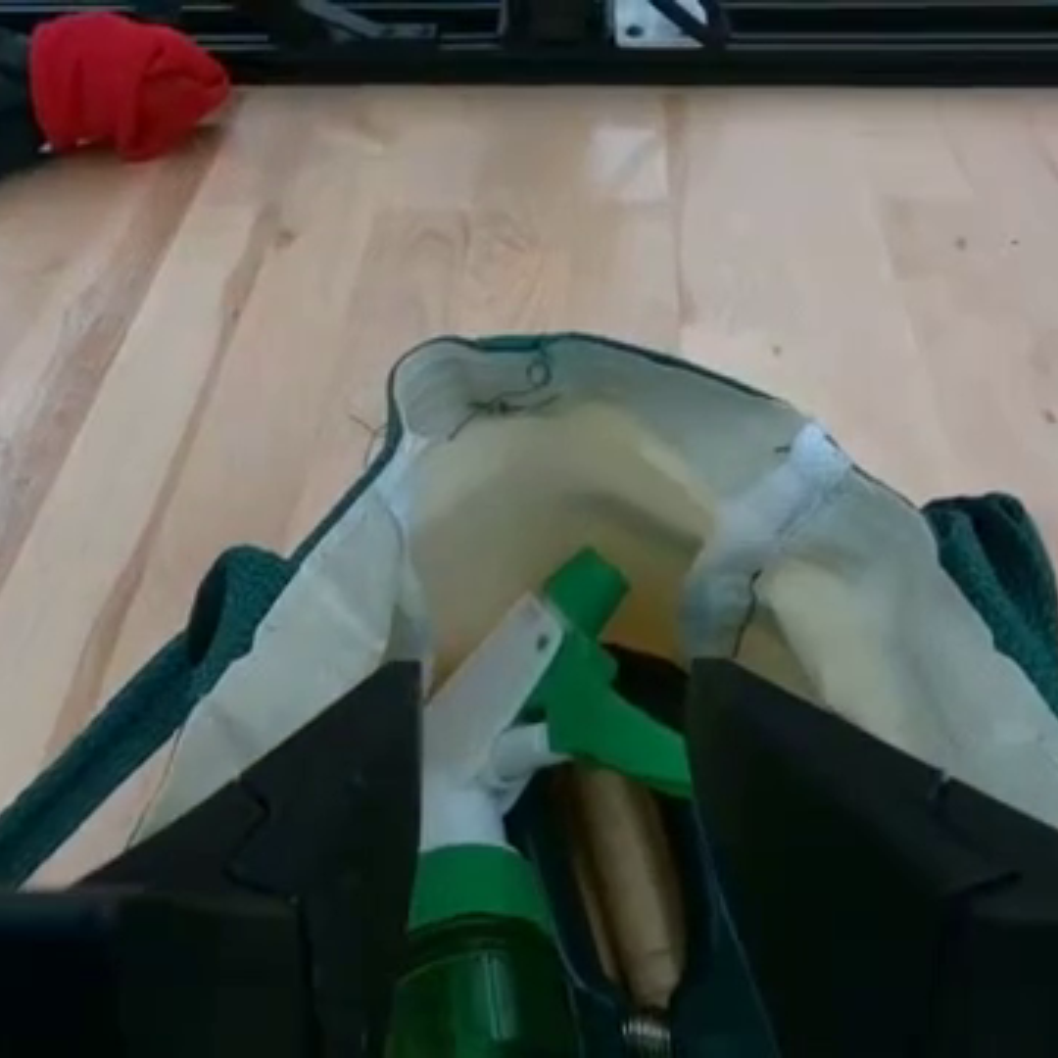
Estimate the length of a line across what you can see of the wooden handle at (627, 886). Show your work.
Real size ≈ 1.9 cm
Endpoints: (586, 896), (678, 874)
Apparent size = √((678 - 586)² + (896 - 874)²) = 95 px
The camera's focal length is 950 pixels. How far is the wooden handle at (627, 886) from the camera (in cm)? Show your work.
Depth = focal length × real size / apparent size = 950 × 1.9 / 95 = 19.0 cm
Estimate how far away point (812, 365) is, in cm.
37.5
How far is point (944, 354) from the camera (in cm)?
37.5
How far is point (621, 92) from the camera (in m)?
0.524
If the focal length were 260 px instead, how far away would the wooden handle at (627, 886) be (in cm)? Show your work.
Depth = focal length × real size / apparent size = 260 × 1.9 / 95 = 5.2 cm
